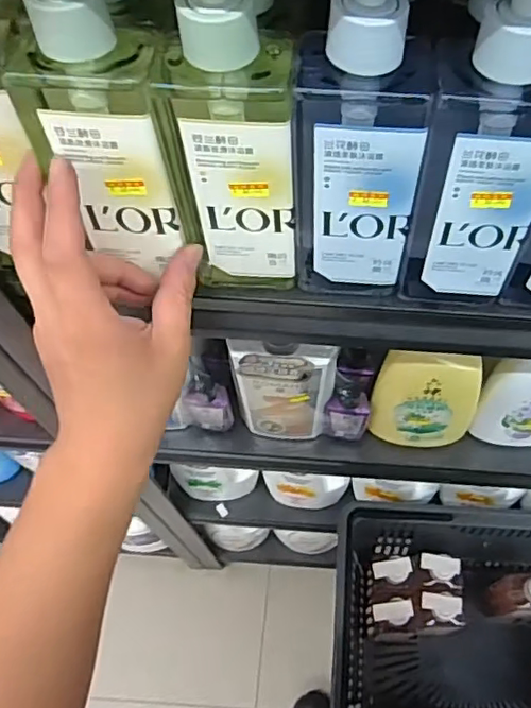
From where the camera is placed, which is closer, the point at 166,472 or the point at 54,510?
the point at 54,510

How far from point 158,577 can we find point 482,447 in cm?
101.0

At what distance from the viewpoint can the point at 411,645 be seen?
1.033 m

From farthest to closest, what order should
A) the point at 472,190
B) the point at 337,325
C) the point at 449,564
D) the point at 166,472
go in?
the point at 166,472, the point at 449,564, the point at 337,325, the point at 472,190

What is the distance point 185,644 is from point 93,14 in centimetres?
144.7

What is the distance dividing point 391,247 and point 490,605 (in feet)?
2.947

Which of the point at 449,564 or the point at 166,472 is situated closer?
the point at 449,564

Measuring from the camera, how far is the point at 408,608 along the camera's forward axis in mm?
875

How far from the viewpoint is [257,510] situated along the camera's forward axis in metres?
1.058

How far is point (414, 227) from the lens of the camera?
0.346 meters

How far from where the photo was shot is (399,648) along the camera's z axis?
3.386ft

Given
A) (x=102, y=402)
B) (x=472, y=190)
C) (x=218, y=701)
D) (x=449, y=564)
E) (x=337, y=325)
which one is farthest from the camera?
(x=218, y=701)

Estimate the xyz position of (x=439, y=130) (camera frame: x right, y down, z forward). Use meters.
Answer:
(0.084, -0.109, 0.282)

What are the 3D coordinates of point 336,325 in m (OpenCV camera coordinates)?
(0.052, -0.021, 0.439)

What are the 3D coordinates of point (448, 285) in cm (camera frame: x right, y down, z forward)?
(12.0, -4.5, 38.7)

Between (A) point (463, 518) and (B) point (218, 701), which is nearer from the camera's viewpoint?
(A) point (463, 518)

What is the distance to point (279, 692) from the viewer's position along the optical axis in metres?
1.420

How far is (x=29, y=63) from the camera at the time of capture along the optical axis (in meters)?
0.292

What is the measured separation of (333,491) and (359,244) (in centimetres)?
68.2

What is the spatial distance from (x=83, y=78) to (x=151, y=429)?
19.6 cm

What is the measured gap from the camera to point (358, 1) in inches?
9.90

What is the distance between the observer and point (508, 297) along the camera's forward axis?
39.3cm

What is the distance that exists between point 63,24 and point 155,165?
7.8cm
